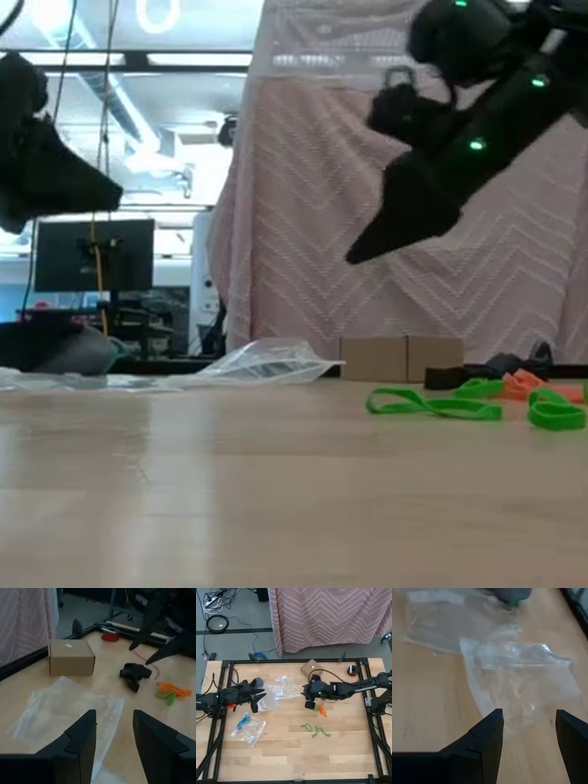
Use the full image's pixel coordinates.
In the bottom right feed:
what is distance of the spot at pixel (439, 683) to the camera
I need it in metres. ~0.235 m
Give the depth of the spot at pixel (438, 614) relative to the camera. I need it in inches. ~11.4 in
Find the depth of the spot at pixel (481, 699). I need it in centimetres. ~23.7 cm
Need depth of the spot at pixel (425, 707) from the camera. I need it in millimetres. ~216 mm
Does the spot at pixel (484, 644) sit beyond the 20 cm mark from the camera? yes
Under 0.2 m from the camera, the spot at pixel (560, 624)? no
